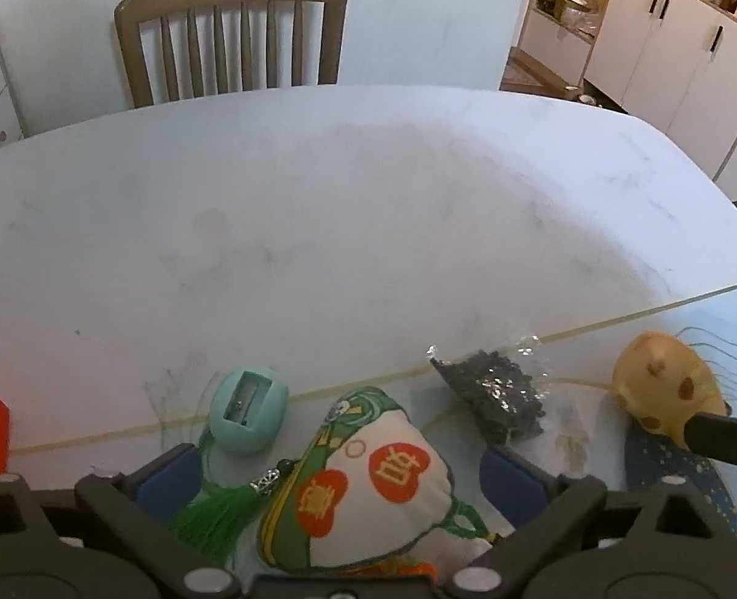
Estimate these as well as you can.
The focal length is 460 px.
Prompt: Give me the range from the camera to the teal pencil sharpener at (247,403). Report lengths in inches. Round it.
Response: 7 inches

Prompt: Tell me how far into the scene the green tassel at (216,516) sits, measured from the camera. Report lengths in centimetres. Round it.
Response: 16 centimetres

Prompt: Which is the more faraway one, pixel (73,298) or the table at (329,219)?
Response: The table at (329,219)

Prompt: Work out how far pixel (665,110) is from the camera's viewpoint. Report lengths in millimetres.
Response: 1698 millimetres

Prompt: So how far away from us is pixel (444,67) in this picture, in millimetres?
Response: 1112 millimetres

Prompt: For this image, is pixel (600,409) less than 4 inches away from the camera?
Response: No

